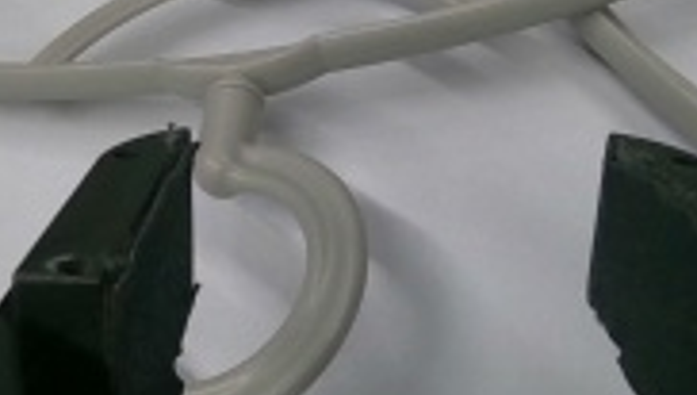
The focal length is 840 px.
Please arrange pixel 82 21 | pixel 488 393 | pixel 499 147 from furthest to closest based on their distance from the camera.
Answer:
pixel 82 21
pixel 499 147
pixel 488 393

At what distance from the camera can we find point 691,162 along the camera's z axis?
9.4 cm

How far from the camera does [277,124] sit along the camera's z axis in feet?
0.687

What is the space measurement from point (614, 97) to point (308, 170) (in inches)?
2.98

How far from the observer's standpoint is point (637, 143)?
10.0 centimetres

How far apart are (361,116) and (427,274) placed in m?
0.047

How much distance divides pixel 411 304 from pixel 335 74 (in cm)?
6.9

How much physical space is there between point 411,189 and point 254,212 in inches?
1.46

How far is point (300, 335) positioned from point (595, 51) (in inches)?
4.01

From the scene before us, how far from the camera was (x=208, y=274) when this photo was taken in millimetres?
189

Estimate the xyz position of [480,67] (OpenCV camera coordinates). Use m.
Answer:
(0.033, -0.033, 0.209)

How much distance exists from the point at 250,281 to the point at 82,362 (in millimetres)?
116

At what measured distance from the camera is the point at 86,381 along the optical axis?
7.1 centimetres

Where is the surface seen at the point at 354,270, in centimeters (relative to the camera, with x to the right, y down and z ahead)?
(0.1, 1.4, 16.6)

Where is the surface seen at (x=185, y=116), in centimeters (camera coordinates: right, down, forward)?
(-4.3, -2.1, 21.7)

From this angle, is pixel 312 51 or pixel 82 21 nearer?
pixel 312 51

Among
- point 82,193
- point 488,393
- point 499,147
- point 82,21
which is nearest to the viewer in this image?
point 82,193

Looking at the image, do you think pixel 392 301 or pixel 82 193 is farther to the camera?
pixel 392 301

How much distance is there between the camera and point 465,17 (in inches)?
7.93

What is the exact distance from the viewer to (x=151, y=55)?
231 mm

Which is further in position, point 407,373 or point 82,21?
point 82,21

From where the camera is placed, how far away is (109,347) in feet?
0.230

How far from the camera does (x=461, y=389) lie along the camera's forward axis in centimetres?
16.5
